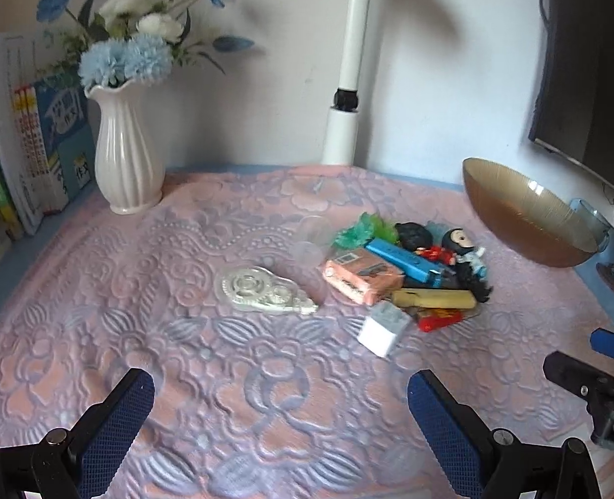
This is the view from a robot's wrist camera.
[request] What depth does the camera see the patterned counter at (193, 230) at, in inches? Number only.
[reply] 12
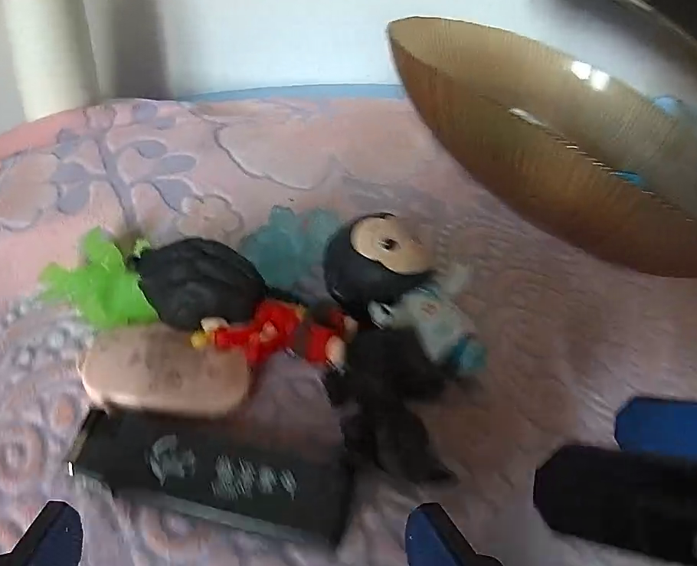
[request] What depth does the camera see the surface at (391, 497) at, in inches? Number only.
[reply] 5
